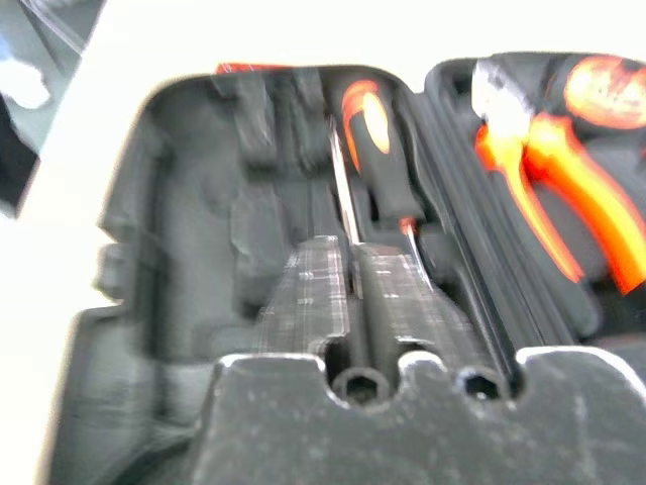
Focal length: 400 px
Prompt: More than 9 cm between the camera and the spot at pixel 615,149? (Y/N)
Response: Y.

Prompt: At what distance from the camera does the spot at pixel 300,138 appear? (in cm)
Response: 17.9 cm.

Prompt: How far into the scene is the spot at pixel 457,443, counting from the camera? (in cm)
Response: The spot at pixel 457,443 sits about 4.4 cm away.

